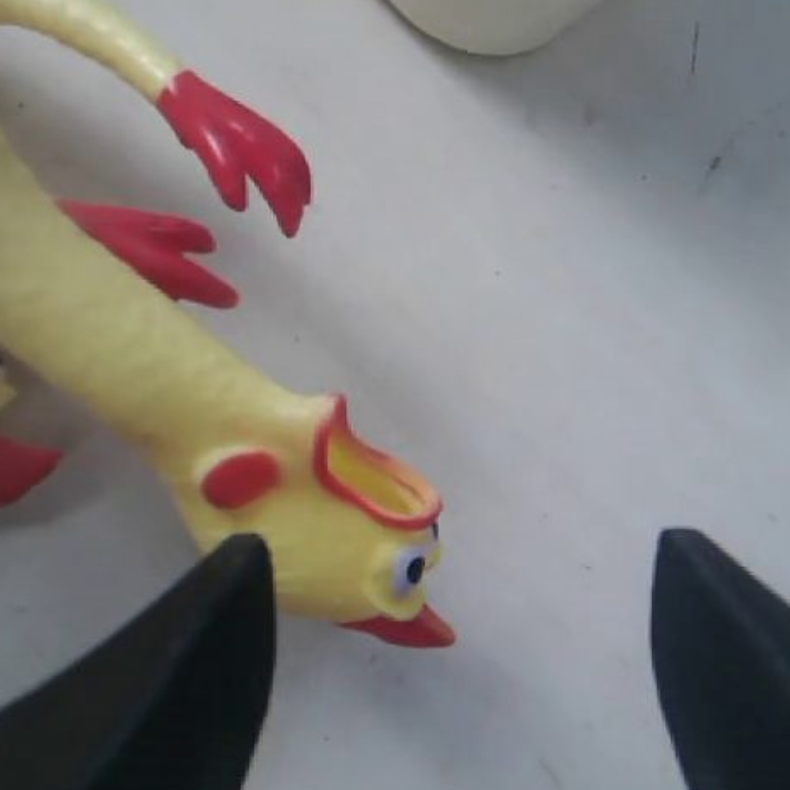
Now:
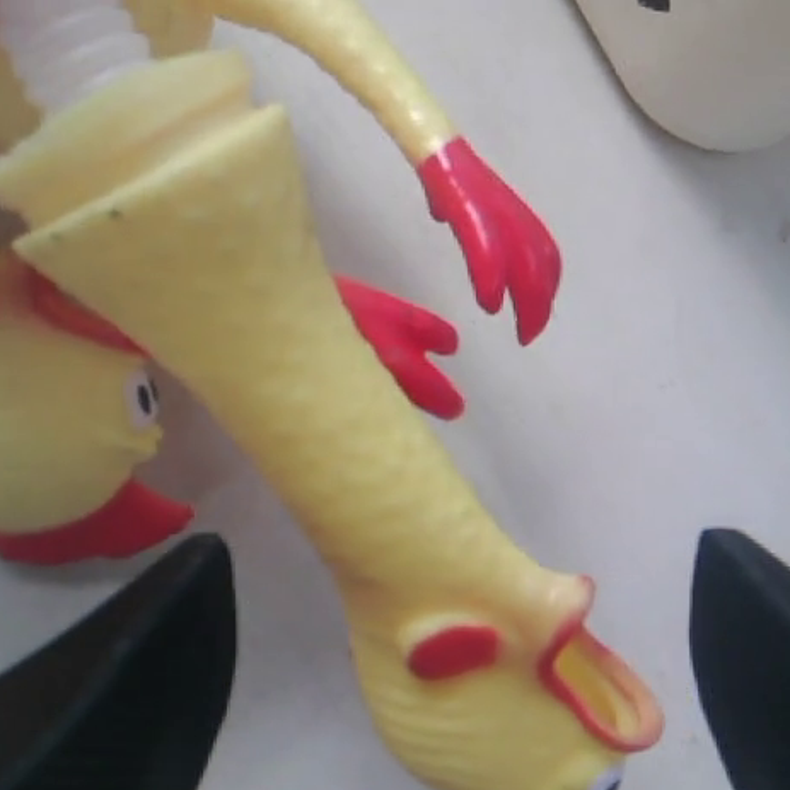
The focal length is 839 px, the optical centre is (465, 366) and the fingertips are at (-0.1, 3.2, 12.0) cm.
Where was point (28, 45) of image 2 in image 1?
out of view
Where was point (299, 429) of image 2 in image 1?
[35, 313]
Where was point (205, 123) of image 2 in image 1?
out of view
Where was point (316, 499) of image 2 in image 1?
[74, 370]
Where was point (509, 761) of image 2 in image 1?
[323, 563]
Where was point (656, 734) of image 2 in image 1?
[436, 510]
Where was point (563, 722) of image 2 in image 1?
[357, 519]
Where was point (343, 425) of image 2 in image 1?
[78, 306]
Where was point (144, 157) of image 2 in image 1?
out of view
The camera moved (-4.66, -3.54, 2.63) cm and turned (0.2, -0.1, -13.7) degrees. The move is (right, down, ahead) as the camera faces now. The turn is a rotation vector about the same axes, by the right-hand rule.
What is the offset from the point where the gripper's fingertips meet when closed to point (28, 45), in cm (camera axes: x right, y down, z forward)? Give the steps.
Same point in image 1: out of view, so can't triangulate
Depth by eye ≈ 10.6 cm
Right of the camera = (x − centre x) × depth ÷ focal length = (28 − 465) × 10.6 ÷ 839 = -5.5 cm
Down from the camera = (y − centre y) × depth ÷ focal length = (45 − 366) × 10.6 ÷ 839 = -4.1 cm
Offset = (right, down, depth) − fingertips = (-5.5, -4.1, 10.6) − (-0.1, 3.2, 12.0) = (-5.4, -7.3, -1.4) cm
Between the fingers? no
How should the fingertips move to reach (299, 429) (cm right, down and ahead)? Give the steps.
Same point in image 1: (35, 313)
Lens distortion: small
With the camera's turn undone = (35, 313) rotated by (-0.2, 0.1, 13.7) degrees = (61, 216)
Disparity in x = 61 − 299 = -238 px
Pixels from centre = 61 − 465 = -404 px
Depth = (focal length × move right − pixels from centre × move ahead) ÷ disparity = (839 × (-4.66) − (-404) × 2.63) ÷ (-238) = (-3909.74 − (-1062.52)) ÷ (-238) = -2847.22 ÷ (-238) = 12.0 cm
Right of the camera = (x − centre x) × depth ÷ focal length = (299 − 465) × 12.0 ÷ 839 = -2.4 cm
Down from the camera = (y − centre y) × depth ÷ focal length = (429 − 366) × 12.0 ÷ 839 = 0.9 cm
Offset = (right, down, depth) − fingertips = (-2.4, 0.9, 12.0) − (-0.1, 3.2, 12.0) = (-2.3, -2.3, 0.0) cm
Between the fingers? no
